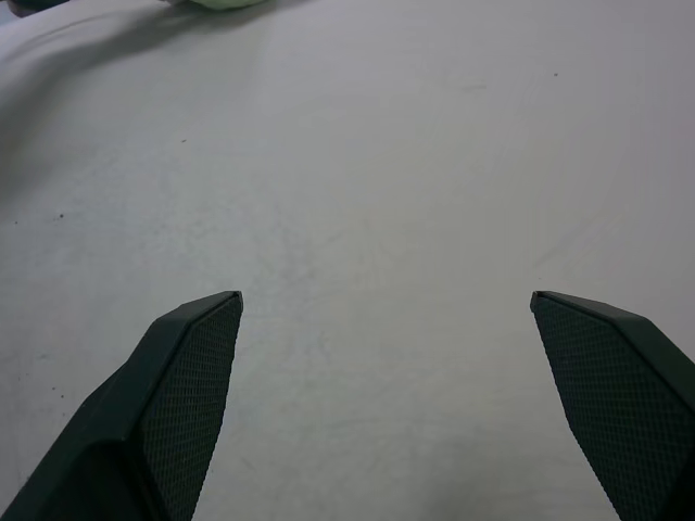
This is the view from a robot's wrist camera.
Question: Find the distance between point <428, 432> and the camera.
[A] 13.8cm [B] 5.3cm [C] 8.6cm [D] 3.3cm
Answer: [A]

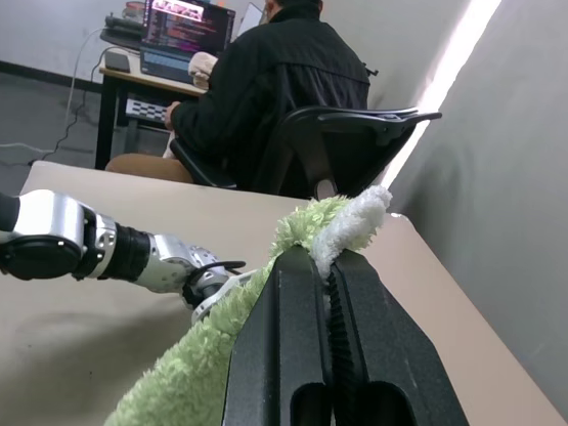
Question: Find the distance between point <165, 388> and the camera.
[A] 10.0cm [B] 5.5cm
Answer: [A]

